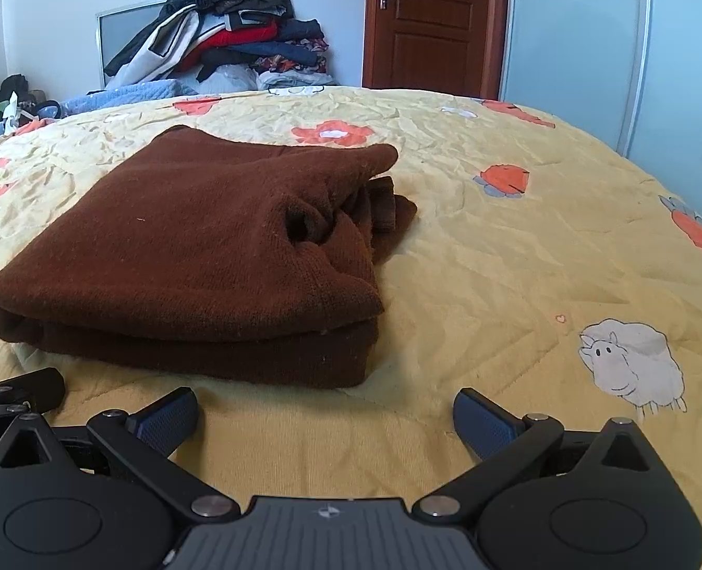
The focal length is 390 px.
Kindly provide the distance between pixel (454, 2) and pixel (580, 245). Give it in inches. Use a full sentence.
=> Pixel (454, 2) and pixel (580, 245) are 98.8 in apart.
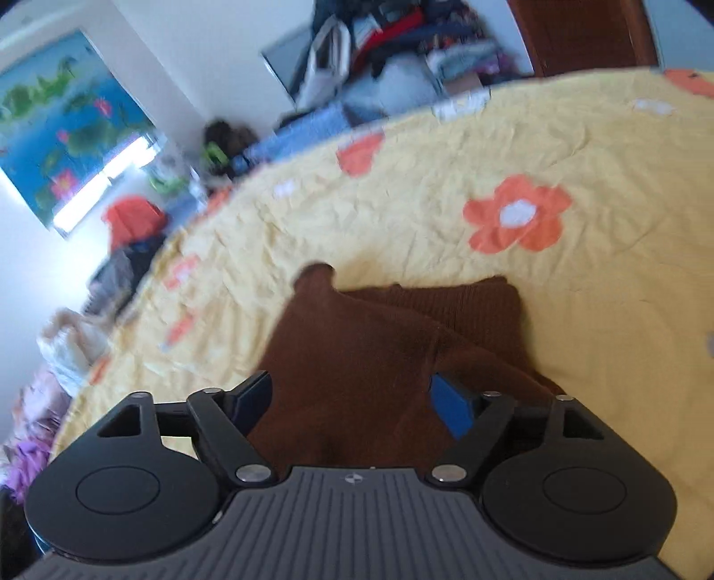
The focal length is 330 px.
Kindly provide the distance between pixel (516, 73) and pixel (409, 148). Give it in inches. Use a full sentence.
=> Pixel (516, 73) and pixel (409, 148) are 73.7 in apart.
